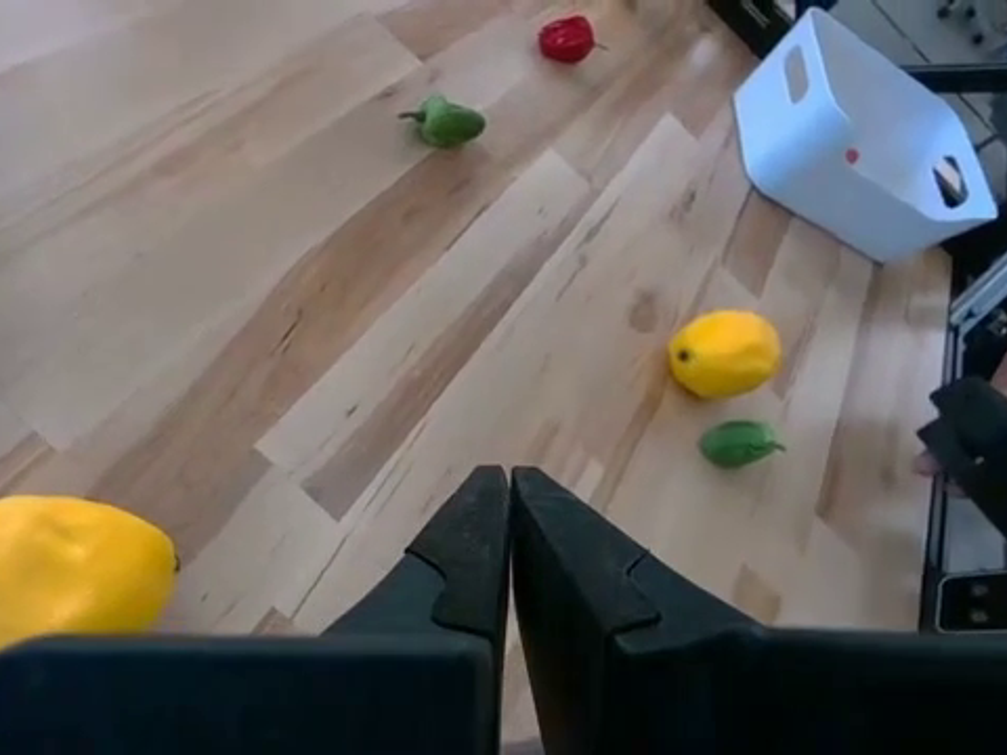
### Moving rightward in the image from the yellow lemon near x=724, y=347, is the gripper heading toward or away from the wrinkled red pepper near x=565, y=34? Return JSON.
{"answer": "away from"}

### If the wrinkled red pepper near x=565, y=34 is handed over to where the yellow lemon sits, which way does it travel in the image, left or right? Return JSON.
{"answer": "right"}

